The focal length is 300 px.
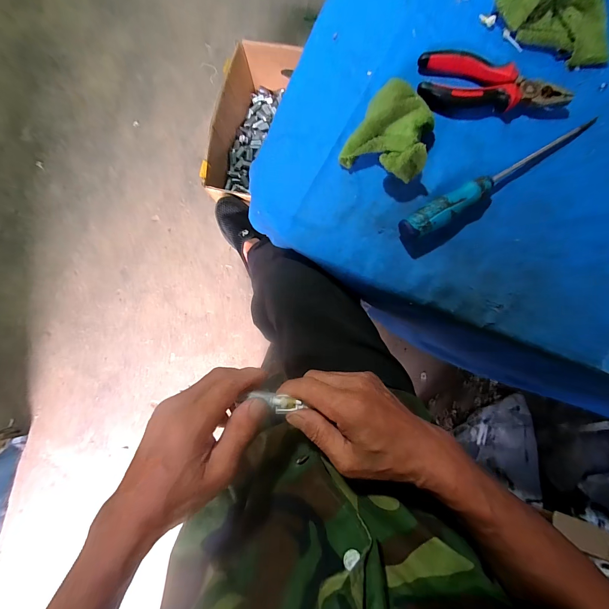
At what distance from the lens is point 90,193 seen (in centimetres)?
102.6

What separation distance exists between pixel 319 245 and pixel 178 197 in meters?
0.839

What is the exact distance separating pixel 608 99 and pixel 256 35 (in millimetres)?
1128

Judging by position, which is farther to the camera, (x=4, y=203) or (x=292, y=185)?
(x=4, y=203)

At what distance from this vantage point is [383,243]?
0.337 m

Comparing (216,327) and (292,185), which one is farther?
(216,327)

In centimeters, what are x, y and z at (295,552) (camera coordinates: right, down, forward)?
(-0.9, 23.5, 28.6)

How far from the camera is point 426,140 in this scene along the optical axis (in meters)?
0.333

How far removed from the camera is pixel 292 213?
0.342 metres

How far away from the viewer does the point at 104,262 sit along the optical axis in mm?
992

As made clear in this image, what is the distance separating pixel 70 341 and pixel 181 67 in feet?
3.232

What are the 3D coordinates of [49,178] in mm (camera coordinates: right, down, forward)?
(-860, -426, 1018)

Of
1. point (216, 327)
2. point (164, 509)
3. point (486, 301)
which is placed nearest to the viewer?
point (164, 509)

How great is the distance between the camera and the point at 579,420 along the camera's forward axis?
773 millimetres

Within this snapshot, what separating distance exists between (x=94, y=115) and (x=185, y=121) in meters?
0.307

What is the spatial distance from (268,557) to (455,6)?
0.635 meters

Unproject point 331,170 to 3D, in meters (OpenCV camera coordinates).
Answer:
(0.031, -0.152, 0.343)

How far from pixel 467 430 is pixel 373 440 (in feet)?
2.663

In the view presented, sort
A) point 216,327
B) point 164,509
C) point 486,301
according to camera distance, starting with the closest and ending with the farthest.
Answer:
point 164,509 → point 486,301 → point 216,327

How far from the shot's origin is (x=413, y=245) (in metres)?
0.322

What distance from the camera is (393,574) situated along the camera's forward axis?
0.864 feet

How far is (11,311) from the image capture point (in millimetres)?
1004
